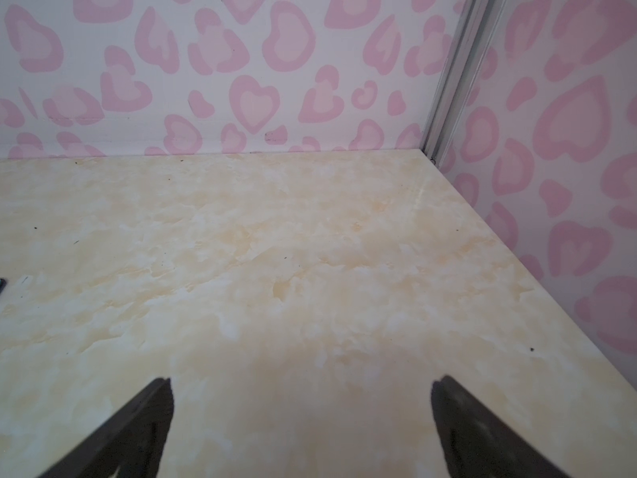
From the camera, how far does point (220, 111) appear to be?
391 mm

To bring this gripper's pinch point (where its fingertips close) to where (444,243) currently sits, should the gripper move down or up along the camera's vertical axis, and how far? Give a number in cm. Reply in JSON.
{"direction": "up", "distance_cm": 4.5}

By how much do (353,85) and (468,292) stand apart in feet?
1.026

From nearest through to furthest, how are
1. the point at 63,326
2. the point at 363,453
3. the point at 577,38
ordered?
the point at 363,453, the point at 63,326, the point at 577,38

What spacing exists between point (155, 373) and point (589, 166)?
41.7cm

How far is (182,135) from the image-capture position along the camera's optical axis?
402mm

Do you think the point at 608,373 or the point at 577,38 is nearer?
the point at 608,373

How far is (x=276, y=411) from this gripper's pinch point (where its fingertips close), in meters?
0.092

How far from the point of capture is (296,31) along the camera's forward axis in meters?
0.350

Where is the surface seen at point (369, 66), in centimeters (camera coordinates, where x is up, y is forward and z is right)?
(23.3, 39.2, 7.2)

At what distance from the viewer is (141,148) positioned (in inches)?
15.76

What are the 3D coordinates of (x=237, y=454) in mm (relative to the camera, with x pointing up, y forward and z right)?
(-116, 151, -47)

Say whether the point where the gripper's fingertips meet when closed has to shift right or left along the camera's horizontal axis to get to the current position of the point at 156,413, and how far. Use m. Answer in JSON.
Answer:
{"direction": "left", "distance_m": 0.044}

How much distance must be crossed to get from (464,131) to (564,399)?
1.160 ft

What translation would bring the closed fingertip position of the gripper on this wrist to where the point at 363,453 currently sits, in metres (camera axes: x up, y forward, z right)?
(-0.067, 0.064, 0.033)

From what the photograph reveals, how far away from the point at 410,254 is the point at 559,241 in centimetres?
17.1

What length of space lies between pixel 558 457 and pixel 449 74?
0.425m

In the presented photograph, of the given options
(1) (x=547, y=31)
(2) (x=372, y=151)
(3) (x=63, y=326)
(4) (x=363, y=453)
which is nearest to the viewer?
(4) (x=363, y=453)

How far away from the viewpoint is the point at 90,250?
9.59 inches

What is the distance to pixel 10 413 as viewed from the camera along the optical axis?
15.0 cm

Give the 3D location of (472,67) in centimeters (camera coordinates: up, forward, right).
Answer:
(22.6, 39.1, 21.5)

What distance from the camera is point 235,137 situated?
1.373 feet

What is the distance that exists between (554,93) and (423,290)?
255 mm

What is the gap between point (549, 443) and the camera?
0.566ft

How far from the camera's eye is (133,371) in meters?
0.175

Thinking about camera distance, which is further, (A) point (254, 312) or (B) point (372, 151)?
(B) point (372, 151)

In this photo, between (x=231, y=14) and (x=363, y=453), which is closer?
(x=363, y=453)
